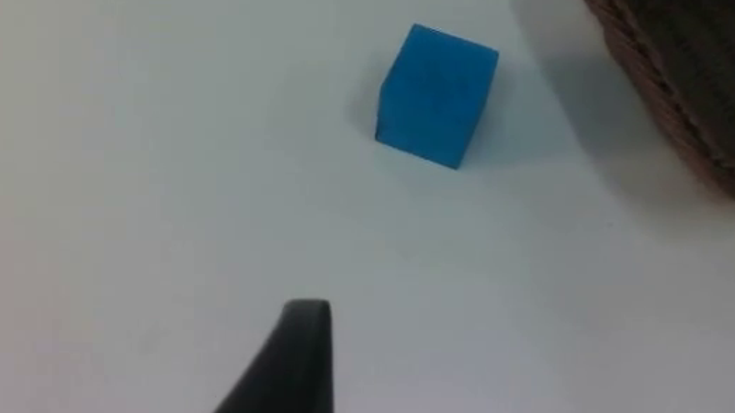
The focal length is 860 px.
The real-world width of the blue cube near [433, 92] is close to 5.1 cm.
